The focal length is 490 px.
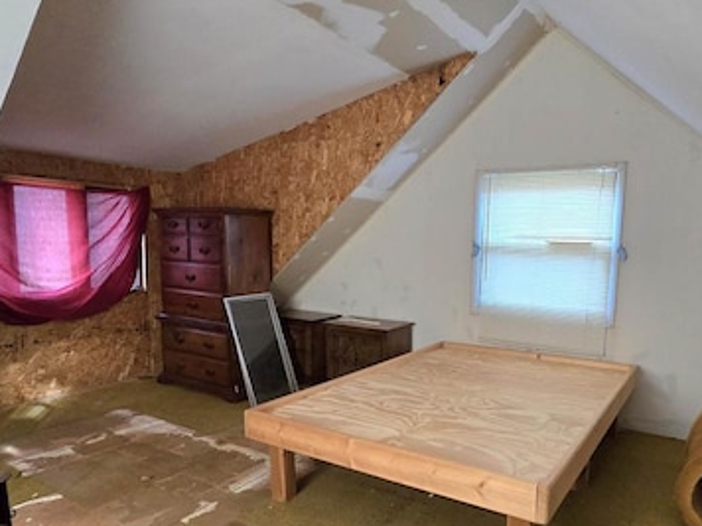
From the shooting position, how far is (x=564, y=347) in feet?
10.8

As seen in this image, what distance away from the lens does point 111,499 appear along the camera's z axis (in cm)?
245

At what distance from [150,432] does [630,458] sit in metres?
3.05

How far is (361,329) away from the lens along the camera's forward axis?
384cm

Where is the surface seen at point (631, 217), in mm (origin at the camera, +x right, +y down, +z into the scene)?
(1819, -276, 3040)

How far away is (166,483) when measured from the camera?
2.60 metres

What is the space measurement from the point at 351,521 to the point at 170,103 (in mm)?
2741

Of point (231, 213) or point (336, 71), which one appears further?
point (231, 213)

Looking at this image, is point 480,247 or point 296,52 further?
point 480,247

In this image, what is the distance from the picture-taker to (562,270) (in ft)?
10.8

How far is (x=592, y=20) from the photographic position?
2248mm

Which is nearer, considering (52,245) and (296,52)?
(296,52)

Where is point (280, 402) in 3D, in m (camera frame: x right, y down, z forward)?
(-0.34, 0.72, 2.48)

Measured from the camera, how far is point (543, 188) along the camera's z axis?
339 cm

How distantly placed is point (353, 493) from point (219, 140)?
3009mm

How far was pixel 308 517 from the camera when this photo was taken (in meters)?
2.21

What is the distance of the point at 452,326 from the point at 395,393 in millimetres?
1365

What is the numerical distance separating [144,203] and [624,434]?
4.33 m

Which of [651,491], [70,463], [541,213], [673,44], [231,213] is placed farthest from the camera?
[231,213]

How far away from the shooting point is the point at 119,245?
456 cm

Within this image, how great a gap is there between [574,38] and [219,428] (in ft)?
11.4

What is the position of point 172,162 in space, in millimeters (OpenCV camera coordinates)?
(-1540, -844, 4735)

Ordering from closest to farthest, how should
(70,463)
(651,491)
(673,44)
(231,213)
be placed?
(673,44) → (651,491) → (70,463) → (231,213)
